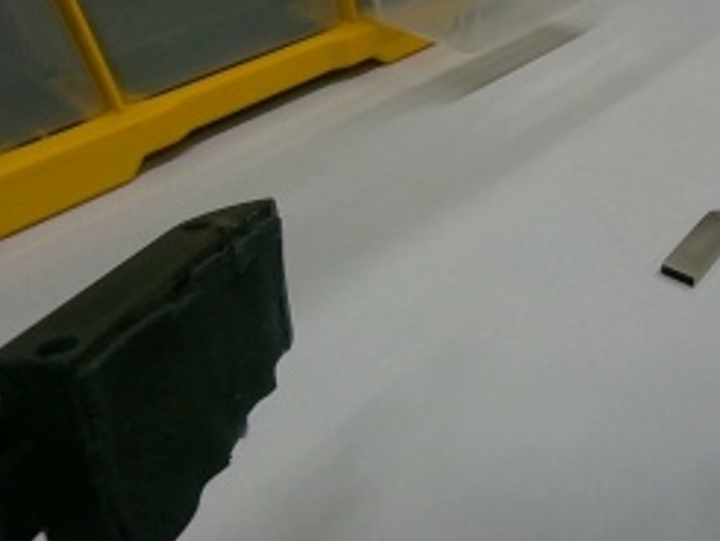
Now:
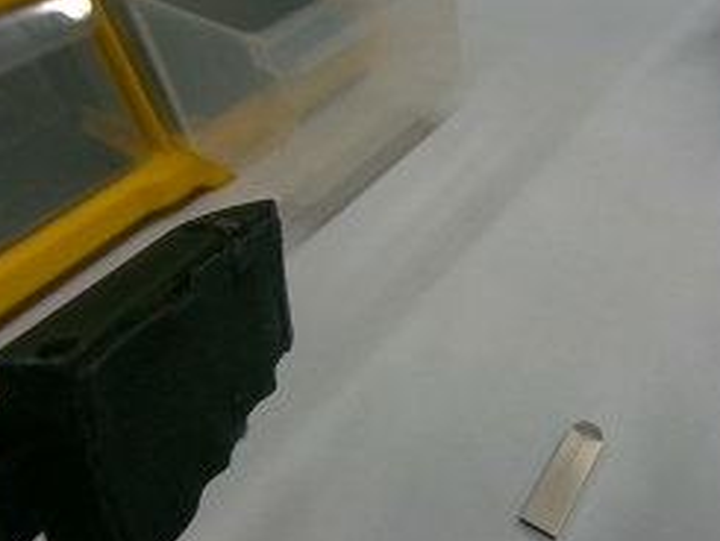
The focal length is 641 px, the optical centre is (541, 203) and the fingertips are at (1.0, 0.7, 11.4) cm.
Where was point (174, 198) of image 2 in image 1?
[353, 63]
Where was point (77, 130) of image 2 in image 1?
[281, 10]
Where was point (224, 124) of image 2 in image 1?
[411, 9]
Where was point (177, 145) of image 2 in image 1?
[364, 16]
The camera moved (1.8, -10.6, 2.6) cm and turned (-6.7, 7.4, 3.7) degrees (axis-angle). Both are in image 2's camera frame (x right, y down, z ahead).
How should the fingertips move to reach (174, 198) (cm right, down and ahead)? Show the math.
Same point in image 1: (353, 63)
Lens distortion: small
With the camera's turn undone = (353, 63) rotated by (6.7, -7.4, -3.7) degrees = (239, -11)
Parallax in y = -11 - 198 = -209 px
Pixels from centre = -11 - 203 = -214 px
Depth = (focal length · move down - pixels from centre · move ahead) / parallax = (641 · (-10.6) - (-214) · 2.6) / (-209) = (-6794.6 - (-556.4)) / (-209) = -6238.2 / (-209) = 29.8 cm
Right of the camera = (x - centre x) · depth / focal length = (174 - 541) · 29.8 / 641 = -17.1 cm
Down from the camera = (y - centre y) · depth / focal length = (198 - 203) · 29.8 / 641 = -0.2 cm
Offset = (right, down, depth) - fingertips = (-17.1, -0.2, 29.8) - (1.0, 0.7, 11.4) = (-18.1, -0.9, 18.4) cm
Between the fingers? no
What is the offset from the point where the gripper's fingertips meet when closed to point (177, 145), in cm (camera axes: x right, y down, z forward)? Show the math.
Same point in image 1: (364, 16)
Lens distortion: small
With the camera's turn undone = (364, 16) rotated by (6.7, -7.4, -3.7) degrees = (245, -64)
Parallax in y = -64 - 145 = -209 px
Pixels from centre = -64 - 203 = -267 px
Depth = (focal length · move down - pixels from centre · move ahead) / parallax = (641 · (-10.6) - (-267) · 2.6) / (-209) = (-6794.6 - (-694.2)) / (-209) = -6100.4 / (-209) = 29.2 cm
Right of the camera = (x - centre x) · depth / focal length = (177 - 541) · 29.2 / 641 = -16.6 cm
Down from the camera = (y - centre y) · depth / focal length = (145 - 203) · 29.2 / 641 = -2.6 cm
Offset = (right, down, depth) - fingertips = (-16.6, -2.6, 29.2) - (1.0, 0.7, 11.4) = (-17.6, -3.3, 17.8) cm
Between the fingers? no
